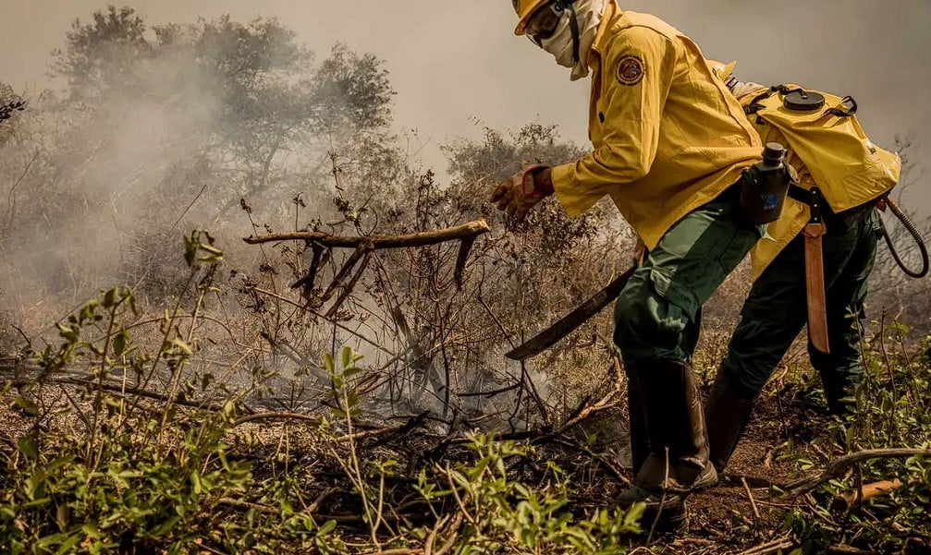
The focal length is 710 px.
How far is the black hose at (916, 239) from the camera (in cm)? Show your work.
Edge pixels: (885, 197), (921, 278)
Physical size: about 37.3 cm
Size in pixels = sqrt((921 - 885)^2 + (278 - 197)^2) = 89 px
Depth = focal length * physical size / size in pixels = 710 * 37.3 / 89 = 297.6 cm
